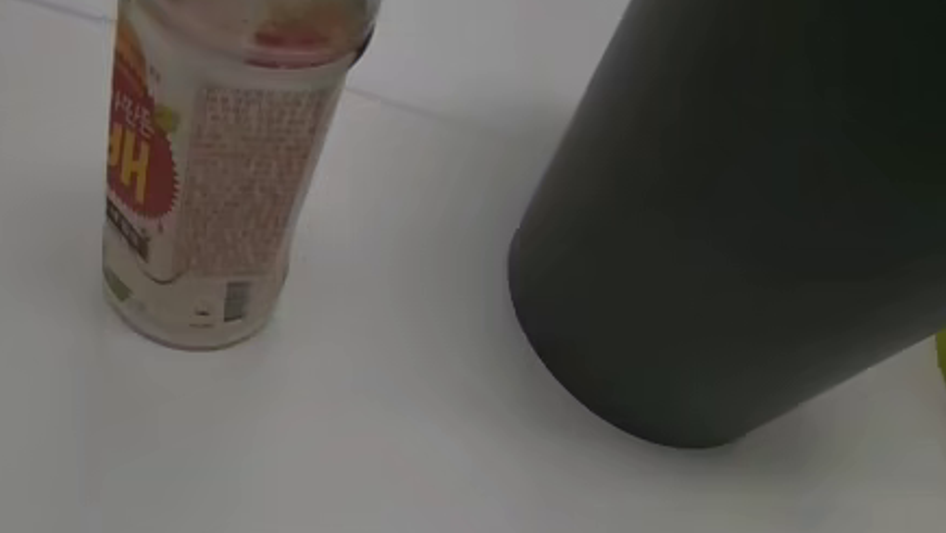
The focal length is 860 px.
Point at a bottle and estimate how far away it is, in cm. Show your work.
Pixel: (227, 33)
Opposite edges: (117, 3), (378, 18)
Apparent size = √((378 - 117)² + (18 - 3)²) = 261 px
Real size ≈ 6.7 cm
Depth = focal length × real size / apparent size = 860 × 6.7 / 261 = 22.1 cm
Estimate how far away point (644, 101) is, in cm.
29.2
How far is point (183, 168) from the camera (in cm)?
24.6
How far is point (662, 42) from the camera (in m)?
0.279
